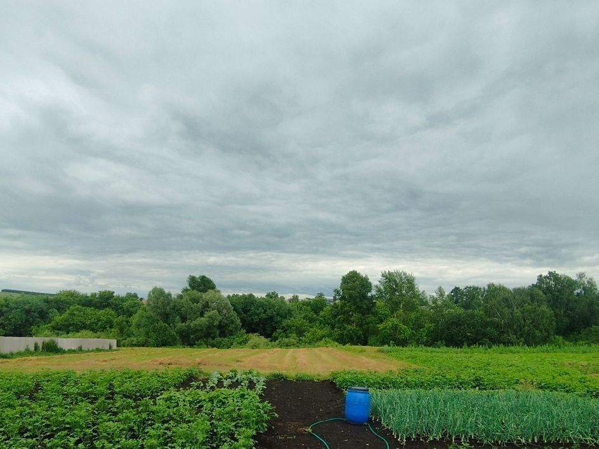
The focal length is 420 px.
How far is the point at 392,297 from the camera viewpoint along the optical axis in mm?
57102

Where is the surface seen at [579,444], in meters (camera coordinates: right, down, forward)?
(5.25, 4.14, 8.05)

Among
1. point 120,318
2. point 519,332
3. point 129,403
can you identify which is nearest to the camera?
point 129,403

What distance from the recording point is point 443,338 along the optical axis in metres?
49.5

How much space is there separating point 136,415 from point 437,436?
5.51m

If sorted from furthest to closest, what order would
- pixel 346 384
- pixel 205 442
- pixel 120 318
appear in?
pixel 120 318
pixel 346 384
pixel 205 442

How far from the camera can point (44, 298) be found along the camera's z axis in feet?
239

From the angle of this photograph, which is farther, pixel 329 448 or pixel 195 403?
pixel 195 403

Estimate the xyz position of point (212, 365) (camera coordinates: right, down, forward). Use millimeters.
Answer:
(-4647, 7486, 21954)

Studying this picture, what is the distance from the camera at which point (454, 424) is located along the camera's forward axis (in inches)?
314

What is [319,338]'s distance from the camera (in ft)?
165

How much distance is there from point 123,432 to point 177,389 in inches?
188

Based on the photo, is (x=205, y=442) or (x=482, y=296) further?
(x=482, y=296)

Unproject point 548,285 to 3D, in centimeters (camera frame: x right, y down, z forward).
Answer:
(3983, 989, 6862)

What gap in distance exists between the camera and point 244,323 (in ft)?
197

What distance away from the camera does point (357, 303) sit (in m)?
53.0

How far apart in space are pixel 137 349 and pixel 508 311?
139ft

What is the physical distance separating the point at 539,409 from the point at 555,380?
6743mm

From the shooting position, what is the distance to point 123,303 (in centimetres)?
7610

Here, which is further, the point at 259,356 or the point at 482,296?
the point at 482,296

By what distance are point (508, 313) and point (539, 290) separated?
62.6 feet

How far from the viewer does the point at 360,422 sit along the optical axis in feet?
29.6

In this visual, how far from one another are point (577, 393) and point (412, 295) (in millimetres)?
46322
